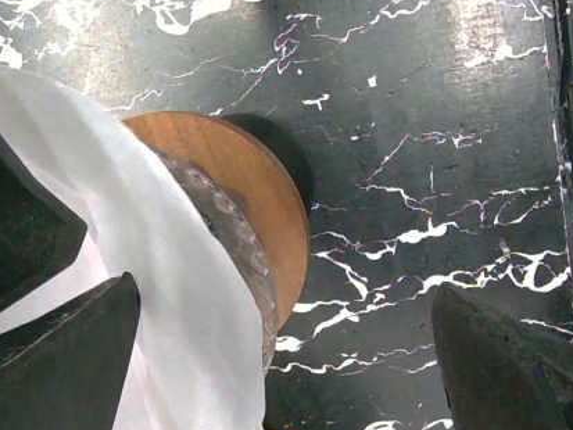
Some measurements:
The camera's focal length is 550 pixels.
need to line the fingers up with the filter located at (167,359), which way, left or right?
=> left
